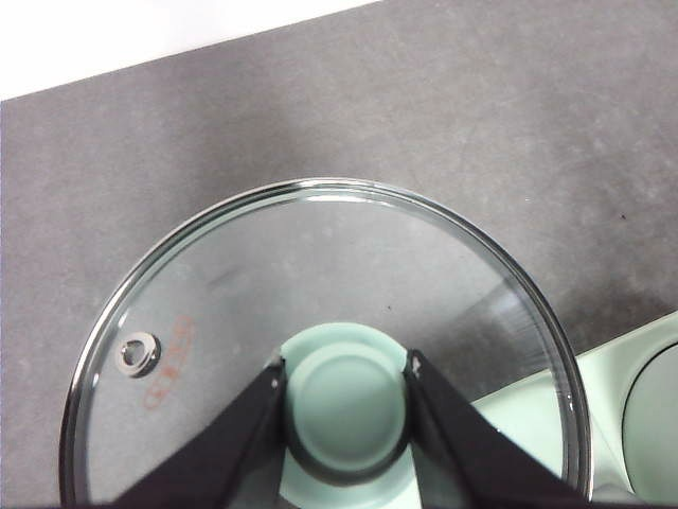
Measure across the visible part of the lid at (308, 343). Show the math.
Physical size ~ 14.8 cm
Edge pixels: (87, 343), (566, 343)
Size in the image = 566 - 87 = 479 px
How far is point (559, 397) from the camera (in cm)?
15.0
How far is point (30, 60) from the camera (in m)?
0.411
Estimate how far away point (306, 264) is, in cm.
36.2
